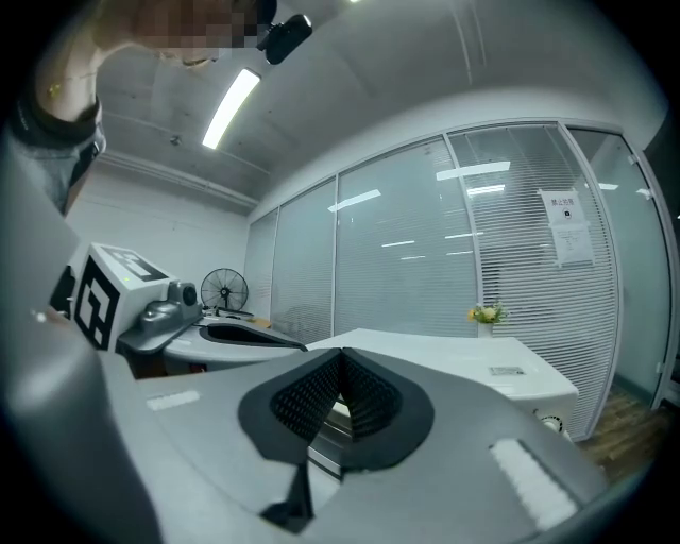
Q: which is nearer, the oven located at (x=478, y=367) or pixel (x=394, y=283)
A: the oven located at (x=478, y=367)
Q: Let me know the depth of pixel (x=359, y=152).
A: 145.2 centimetres
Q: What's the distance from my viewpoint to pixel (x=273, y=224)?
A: 227.2 centimetres
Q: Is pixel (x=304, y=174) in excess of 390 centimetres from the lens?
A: no
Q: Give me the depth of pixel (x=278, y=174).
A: 243.8 centimetres
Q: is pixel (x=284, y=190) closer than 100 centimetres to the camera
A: no
